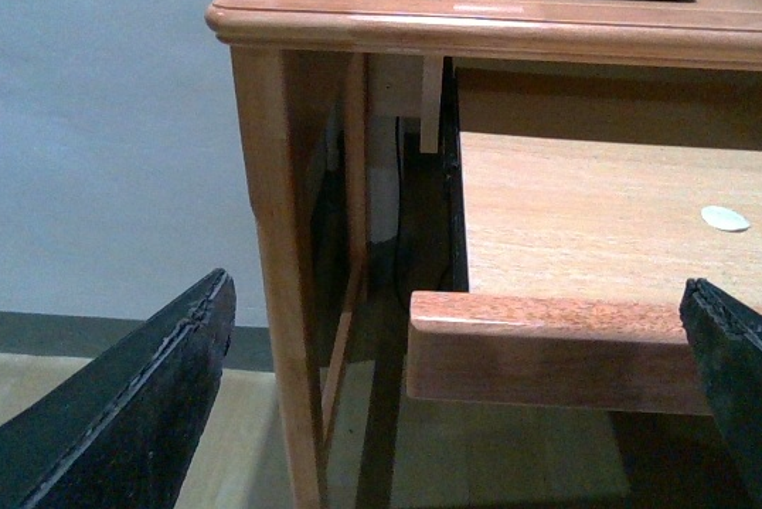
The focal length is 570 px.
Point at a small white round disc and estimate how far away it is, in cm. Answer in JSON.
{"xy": [727, 219], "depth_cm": 31.2}
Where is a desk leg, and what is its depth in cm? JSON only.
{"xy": [283, 255], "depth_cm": 46.3}
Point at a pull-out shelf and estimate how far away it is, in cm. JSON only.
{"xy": [621, 240], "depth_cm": 29.2}
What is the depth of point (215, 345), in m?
0.092
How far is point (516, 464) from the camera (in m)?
0.868
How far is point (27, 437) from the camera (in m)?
0.062
